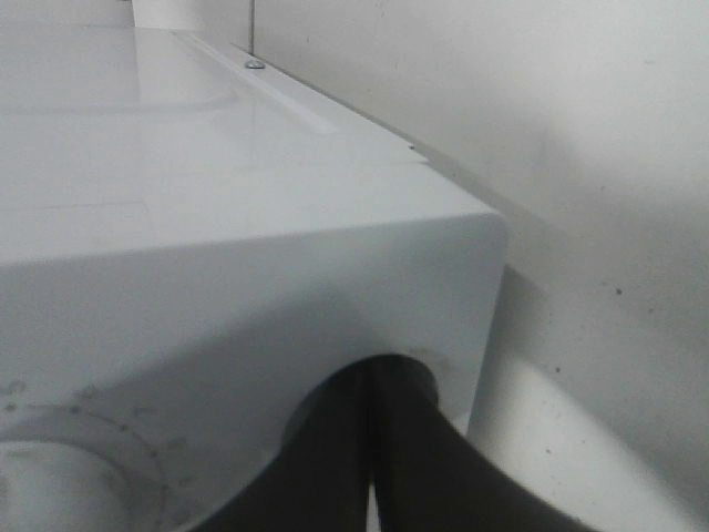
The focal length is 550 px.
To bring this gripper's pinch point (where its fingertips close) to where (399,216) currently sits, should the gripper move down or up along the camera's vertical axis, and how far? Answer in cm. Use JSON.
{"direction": "up", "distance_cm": 3.7}

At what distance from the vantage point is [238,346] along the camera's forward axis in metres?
0.093

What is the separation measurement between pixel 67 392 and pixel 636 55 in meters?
0.110

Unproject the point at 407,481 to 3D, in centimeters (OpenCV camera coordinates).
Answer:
(0.7, 3.1, 7.5)

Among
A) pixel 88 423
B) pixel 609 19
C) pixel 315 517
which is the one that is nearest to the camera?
pixel 315 517

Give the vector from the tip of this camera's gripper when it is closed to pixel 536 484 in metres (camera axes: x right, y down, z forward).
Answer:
(0.043, 0.025, 0.012)

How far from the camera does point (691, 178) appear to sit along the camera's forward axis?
0.306 feet

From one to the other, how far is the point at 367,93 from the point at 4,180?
0.126 meters

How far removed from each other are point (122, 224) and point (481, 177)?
89 mm

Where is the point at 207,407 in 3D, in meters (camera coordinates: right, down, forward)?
(-0.025, 0.027, 0.093)

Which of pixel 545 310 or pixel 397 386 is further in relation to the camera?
pixel 545 310

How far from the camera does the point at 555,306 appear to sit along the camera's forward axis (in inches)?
4.77

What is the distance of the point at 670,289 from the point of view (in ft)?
0.320

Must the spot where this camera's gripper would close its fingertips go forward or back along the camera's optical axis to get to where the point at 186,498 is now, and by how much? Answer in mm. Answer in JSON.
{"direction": "back", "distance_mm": 23}

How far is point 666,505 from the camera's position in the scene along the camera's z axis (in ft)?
0.335

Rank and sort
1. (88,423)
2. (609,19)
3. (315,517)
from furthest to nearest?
(609,19), (88,423), (315,517)

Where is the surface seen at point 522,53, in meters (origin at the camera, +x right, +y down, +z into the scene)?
(0.038, -0.044, 0.128)

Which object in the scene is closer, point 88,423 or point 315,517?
point 315,517

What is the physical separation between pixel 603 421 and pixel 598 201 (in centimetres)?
4.5

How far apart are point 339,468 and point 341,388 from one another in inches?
0.99

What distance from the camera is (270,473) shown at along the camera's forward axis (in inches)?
2.79

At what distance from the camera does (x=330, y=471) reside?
73mm

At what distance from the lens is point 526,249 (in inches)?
5.06

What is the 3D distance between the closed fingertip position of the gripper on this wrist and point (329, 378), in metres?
0.020

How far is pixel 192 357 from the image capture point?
0.293 feet
